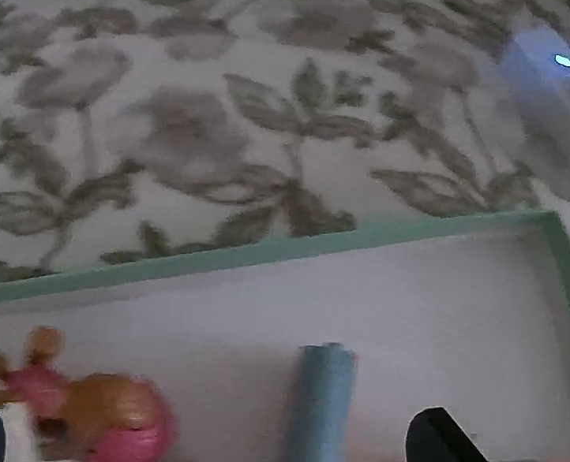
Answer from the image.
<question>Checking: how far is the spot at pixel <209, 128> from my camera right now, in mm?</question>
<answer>I'd estimate 245 mm.</answer>
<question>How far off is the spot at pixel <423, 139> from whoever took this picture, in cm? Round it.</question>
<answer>The camera is 25 cm from the spot at pixel <423, 139>.</answer>
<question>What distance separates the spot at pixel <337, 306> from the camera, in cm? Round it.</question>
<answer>Somewhere near 21 cm.</answer>
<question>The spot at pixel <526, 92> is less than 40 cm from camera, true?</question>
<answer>yes</answer>
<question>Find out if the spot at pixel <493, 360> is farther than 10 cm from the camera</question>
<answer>yes</answer>
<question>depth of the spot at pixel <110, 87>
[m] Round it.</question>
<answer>Roughly 0.26 m from the viewpoint.</answer>
